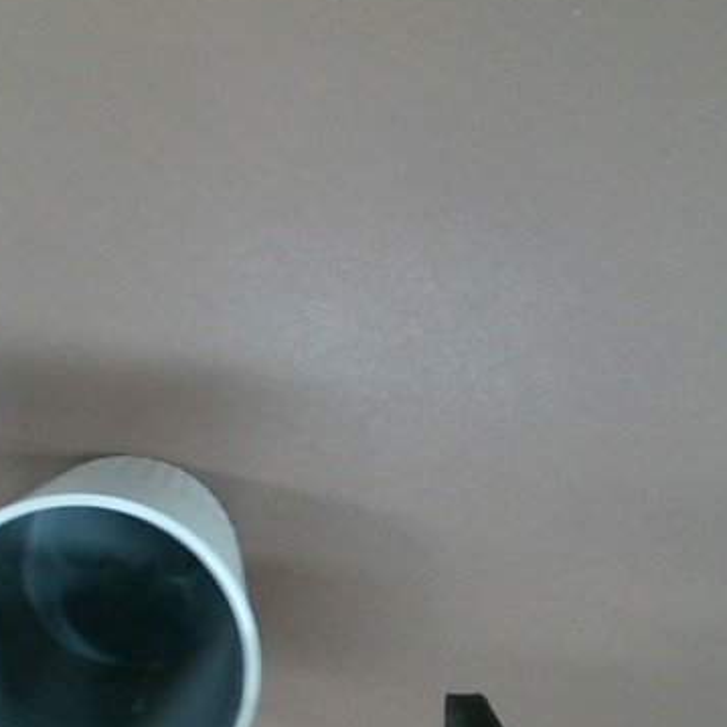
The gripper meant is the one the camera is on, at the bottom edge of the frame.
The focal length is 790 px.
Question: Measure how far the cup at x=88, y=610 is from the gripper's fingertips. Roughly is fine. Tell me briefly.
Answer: Close to 11 centimetres.

